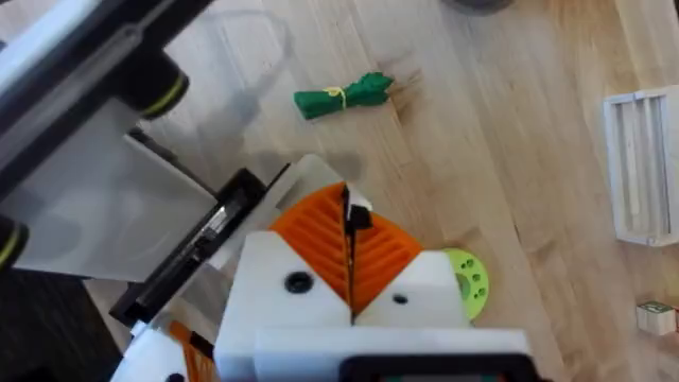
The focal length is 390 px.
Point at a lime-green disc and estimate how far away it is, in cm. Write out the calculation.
Position in the image: (468, 265)
Opposite edges: (461, 250), (482, 309)
Apparent size = sqrt((482 - 461)^2 + (309 - 250)^2) = 63 px
Real size: about 7.4 cm
Depth = focal length * real size / apparent size = 390 * 7.4 / 63 = 45.8 cm
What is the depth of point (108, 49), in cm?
10.2
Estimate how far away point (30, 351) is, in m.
1.088
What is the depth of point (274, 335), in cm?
10.9
